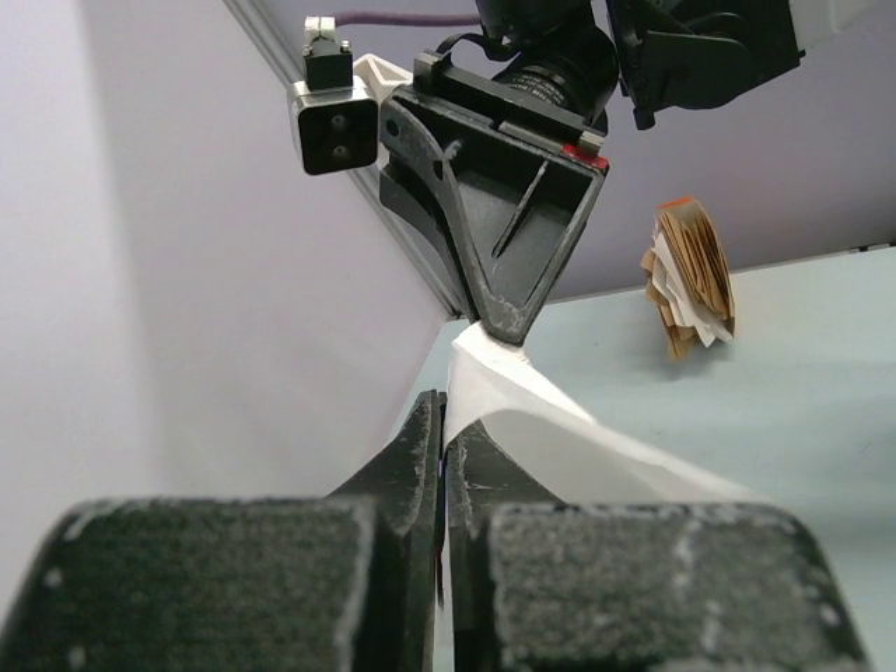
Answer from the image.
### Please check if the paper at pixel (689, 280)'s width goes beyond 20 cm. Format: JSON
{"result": false}

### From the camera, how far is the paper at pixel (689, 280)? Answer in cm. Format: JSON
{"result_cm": 63.3}

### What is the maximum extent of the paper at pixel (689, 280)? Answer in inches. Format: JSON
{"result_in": 7.0}

